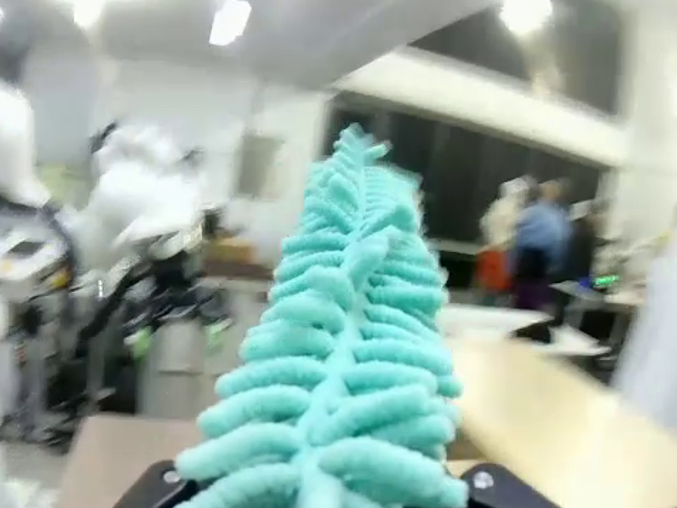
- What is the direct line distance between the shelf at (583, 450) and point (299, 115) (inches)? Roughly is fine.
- About 251 in, straight-line.
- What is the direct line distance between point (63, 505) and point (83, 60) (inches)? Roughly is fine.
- About 234 in, straight-line.
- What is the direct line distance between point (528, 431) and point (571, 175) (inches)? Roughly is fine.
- About 283 in, straight-line.
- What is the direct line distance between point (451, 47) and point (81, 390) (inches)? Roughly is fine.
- About 231 in, straight-line.
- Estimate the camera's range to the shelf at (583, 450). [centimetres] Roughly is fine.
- Around 34 cm.
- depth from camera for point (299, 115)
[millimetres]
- Depth: 6377 mm.
